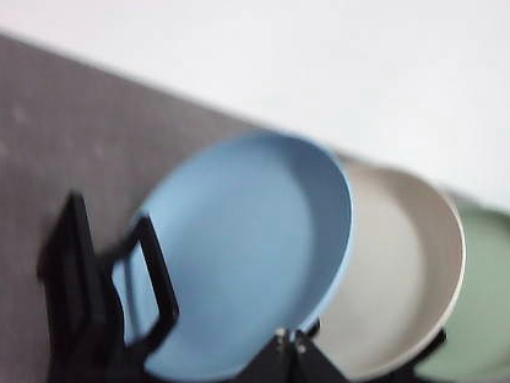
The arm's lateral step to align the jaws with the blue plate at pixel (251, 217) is 3.0 centimetres to the left.
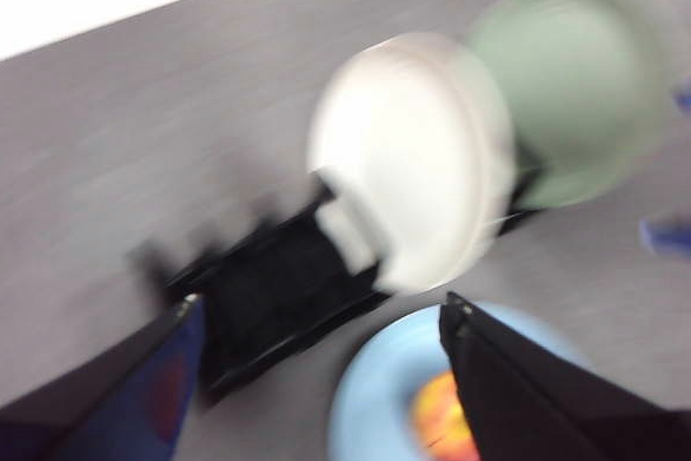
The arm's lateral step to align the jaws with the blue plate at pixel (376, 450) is 4.0 centimetres to the right.
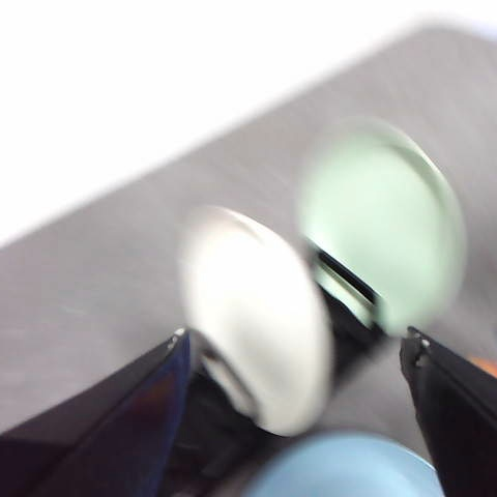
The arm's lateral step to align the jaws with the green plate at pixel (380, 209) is 8.6 centimetres to the right.
